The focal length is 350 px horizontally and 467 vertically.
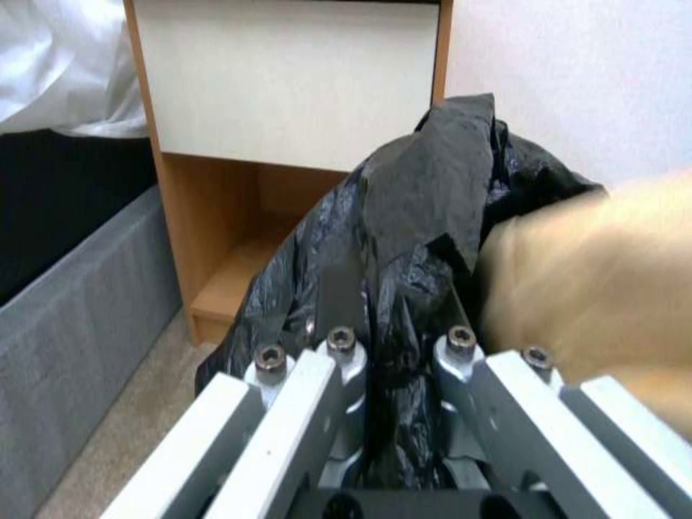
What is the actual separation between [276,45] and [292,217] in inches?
18.74

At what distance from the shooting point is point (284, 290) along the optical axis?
0.133 metres

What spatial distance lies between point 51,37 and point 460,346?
1.369 feet

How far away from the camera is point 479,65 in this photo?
25.72 inches

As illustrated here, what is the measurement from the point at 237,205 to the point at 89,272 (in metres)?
0.298

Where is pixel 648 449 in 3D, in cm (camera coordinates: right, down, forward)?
(5.5, 2.6, 6.4)

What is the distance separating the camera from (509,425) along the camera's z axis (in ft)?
0.244

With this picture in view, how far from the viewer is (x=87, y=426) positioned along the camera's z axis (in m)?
0.490

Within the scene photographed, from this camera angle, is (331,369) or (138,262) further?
(138,262)

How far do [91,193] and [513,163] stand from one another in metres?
0.541

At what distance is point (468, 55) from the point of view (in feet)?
2.131

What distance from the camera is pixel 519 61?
636 mm

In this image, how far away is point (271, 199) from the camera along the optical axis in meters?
0.848

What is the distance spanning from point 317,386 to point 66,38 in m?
0.407

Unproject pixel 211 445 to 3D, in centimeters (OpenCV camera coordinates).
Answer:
(-2.6, 2.7, 6.8)

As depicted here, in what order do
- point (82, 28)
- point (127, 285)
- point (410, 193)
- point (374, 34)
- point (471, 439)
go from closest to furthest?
point (471, 439) → point (410, 193) → point (374, 34) → point (82, 28) → point (127, 285)

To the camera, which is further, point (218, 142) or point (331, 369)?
point (218, 142)

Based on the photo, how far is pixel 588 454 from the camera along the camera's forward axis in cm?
6.1

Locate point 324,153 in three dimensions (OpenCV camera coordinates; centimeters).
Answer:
(-2.6, -9.7, 43.1)

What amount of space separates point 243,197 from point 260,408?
2.287 feet

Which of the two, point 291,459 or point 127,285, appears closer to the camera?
point 291,459

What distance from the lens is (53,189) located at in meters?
0.435

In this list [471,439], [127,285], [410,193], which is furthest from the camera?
[127,285]
